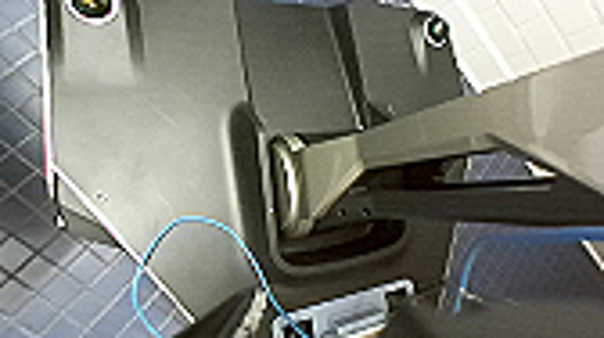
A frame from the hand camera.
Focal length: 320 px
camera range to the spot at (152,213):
35.9 cm
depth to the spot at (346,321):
42.1 cm
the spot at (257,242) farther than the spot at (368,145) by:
13.7 cm
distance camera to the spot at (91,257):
60.5 cm
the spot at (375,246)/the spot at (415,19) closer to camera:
The spot at (375,246)
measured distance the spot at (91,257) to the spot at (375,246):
52.4 cm
